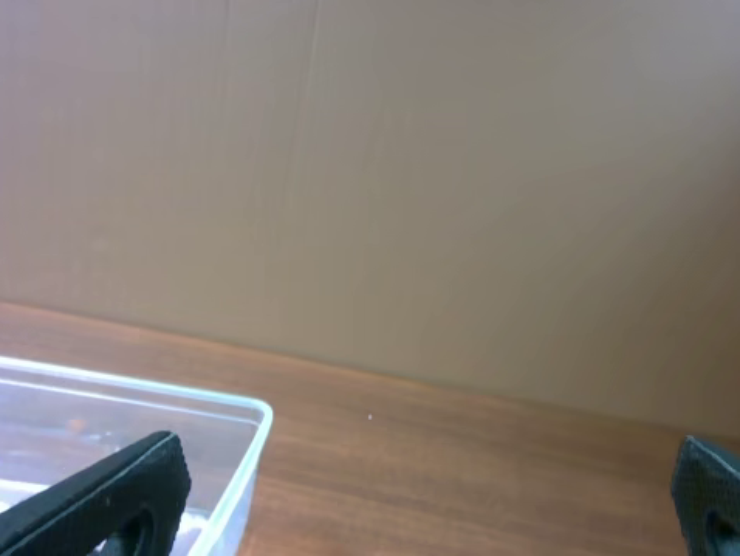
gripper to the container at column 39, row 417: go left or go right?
Left.
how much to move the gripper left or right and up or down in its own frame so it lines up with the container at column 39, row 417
Left: 0.281 meters, then down: 0.168 meters.
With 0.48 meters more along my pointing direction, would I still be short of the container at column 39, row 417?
No.
